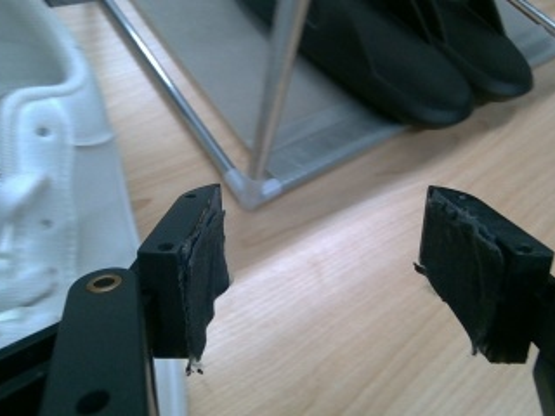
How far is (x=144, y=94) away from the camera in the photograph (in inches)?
10.63

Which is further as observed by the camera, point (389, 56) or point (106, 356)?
point (389, 56)

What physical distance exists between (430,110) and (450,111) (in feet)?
0.055

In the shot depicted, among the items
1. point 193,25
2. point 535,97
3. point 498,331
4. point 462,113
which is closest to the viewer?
point 498,331

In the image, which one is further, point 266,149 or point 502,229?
point 266,149

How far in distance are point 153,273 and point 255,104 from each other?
0.751 feet

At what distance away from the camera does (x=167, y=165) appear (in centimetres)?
24.5

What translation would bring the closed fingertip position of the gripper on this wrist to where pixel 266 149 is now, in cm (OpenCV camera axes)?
(-1.8, -3.1, 7.8)

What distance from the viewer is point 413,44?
313 mm

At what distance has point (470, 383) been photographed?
21.3 cm

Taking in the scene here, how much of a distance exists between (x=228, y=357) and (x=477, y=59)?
12.37 inches

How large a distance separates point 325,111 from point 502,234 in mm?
232

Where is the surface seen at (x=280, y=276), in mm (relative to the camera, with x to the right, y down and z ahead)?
(2, 41, 223)

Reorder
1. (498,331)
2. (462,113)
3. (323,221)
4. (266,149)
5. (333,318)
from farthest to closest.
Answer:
(462,113), (323,221), (333,318), (266,149), (498,331)

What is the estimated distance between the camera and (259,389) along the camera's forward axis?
190mm

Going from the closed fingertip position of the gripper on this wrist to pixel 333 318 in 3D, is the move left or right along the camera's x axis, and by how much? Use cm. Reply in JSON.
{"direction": "right", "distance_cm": 2.0}

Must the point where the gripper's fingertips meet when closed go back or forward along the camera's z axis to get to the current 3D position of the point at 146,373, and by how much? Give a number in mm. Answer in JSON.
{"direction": "back", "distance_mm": 59}

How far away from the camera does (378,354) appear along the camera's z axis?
0.693 feet

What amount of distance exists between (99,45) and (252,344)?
24.5 centimetres

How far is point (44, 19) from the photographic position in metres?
0.185

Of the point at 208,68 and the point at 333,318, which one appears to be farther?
the point at 208,68

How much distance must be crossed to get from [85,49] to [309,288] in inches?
9.41

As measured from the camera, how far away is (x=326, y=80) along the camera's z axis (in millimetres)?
311

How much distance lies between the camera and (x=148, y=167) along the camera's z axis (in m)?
0.241

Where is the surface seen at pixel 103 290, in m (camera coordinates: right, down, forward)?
(-0.032, 0.015, 0.069)

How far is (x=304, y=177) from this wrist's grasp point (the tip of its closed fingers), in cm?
14.7

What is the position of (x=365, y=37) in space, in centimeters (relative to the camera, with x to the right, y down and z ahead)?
(6.7, -13.1, 28.6)
